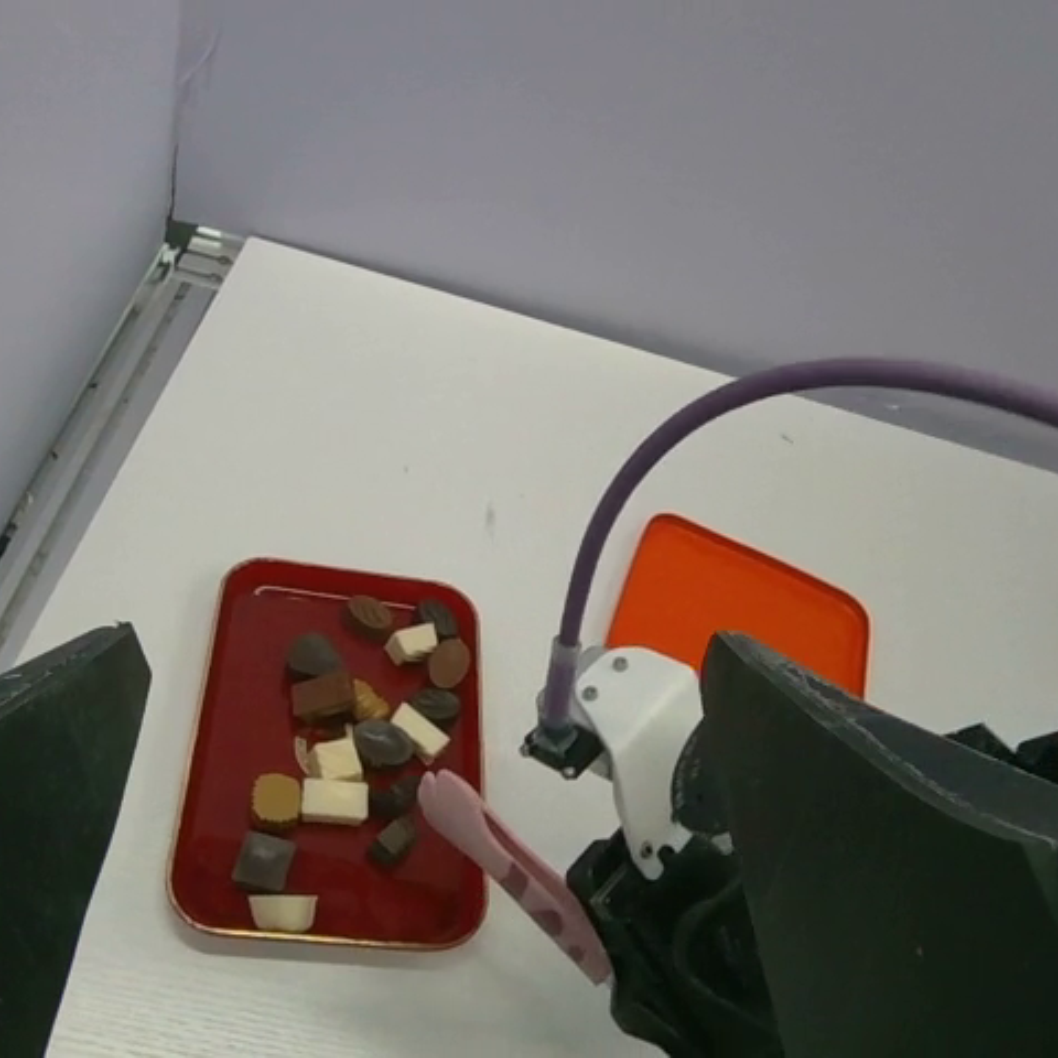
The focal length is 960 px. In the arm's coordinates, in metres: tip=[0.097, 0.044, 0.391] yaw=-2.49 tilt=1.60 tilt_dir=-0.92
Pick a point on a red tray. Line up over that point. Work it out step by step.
Red tray: at (201, 847)
Where the gripper would land: below the picture
Error right in the picture ≈ -0.047 m
Error up in the picture ≈ 0.120 m
Picture right, in the arm's axes = (cos(yaw), sin(yaw)) = (cos(-2.49), sin(-2.49)) = (-0.795, -0.606)
Picture up, in the arm's axes = (-sin(yaw), cos(yaw)) = (0.606, -0.795)
Move = error right × picture right + error up × picture up = -0.047 × (-0.795, -0.606) + 0.120 × (0.606, -0.795) = (0.110, -0.067) m
New position = tip + move = (0.097, 0.044) + (0.110, -0.067) = (0.207, -0.023) m
Distance to move = √(0.110² + (-0.067)²) = 0.129 m
Lined up already (within 0.02 m)? 0.129 ≥ 0.02, so no
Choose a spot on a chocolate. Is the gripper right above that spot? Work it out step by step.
Chocolate: at (358, 739)
Where the gripper would land: below the picture
Error right in the picture ≈ 0.031 m
Error up in the picture ≈ 0.188 m
Picture right, in the arm's axes = (cos(yaw), sin(yaw)) = (cos(-2.49), sin(-2.49)) = (-0.795, -0.606)
Picture up, in the arm's axes = (-sin(yaw), cos(yaw)) = (0.606, -0.795)
Move = error right × picture right + error up × picture up = 0.031 × (-0.795, -0.606) + 0.188 × (0.606, -0.795) = (0.089, -0.168) m
New position = tip + move = (0.097, 0.044) + (0.089, -0.168) = (0.186, -0.124) m
Distance to move = √(0.089² + (-0.168)²) = 0.190 m
Lined up (within 0.02 m)? 0.190 ≥ 0.02, so no
